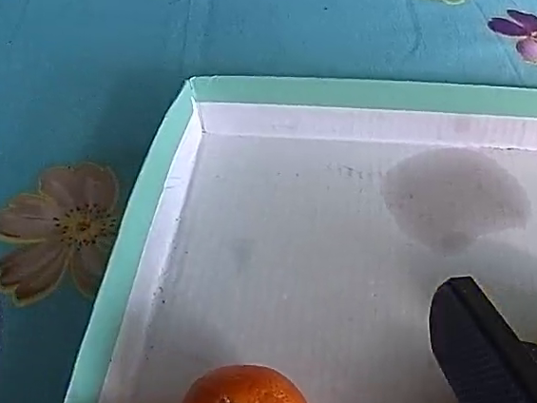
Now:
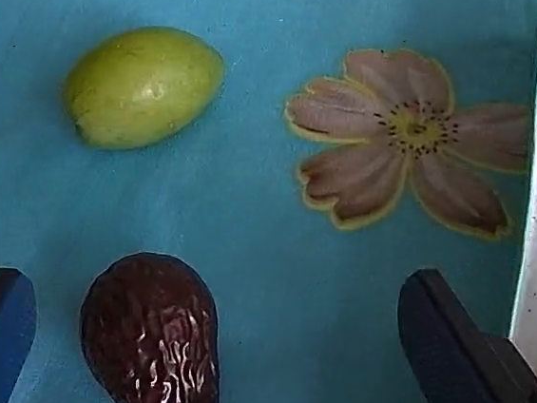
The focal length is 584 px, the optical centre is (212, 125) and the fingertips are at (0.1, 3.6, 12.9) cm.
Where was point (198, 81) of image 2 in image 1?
out of view
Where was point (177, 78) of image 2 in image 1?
out of view
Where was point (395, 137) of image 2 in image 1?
[66, 234]
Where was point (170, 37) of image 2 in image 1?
out of view
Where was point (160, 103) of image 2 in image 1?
out of view
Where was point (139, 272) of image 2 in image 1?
out of view
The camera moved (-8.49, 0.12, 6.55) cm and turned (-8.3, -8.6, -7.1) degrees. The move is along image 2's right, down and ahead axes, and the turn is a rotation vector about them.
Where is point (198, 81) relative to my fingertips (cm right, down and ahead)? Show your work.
Same point in image 1: out of view, so can't triangulate
Depth by eye ≈ 18.1 cm
Right of the camera = (x − centre x) × depth / focal length = (198 − 212) × 18.1 / 584 = -0.4 cm
Down from the camera = (y − centre y) × depth / focal length = (81 − 125) × 18.1 / 584 = -1.4 cm
Offset = (right, down, depth) − fingertips = (-0.4, -1.4, 18.1) − (0.1, 3.6, 12.9) = (-0.5, -5.0, 5.2) cm
Is that point where the fingertips would close? no
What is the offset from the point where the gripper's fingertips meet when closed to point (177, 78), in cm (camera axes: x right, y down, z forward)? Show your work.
Same point in image 1: out of view, so can't triangulate
Depth by eye ≈ 17.6 cm
Right of the camera = (x − centre x) × depth / focal length = (177 − 212) × 17.6 / 584 = -1.1 cm
Down from the camera = (y − centre y) × depth / focal length = (78 − 125) × 17.6 / 584 = -1.4 cm
Offset = (right, down, depth) − fingertips = (-1.1, -1.4, 17.6) − (0.1, 3.6, 12.9) = (-1.2, -5.0, 4.7) cm
Is that point where the fingertips would close? no
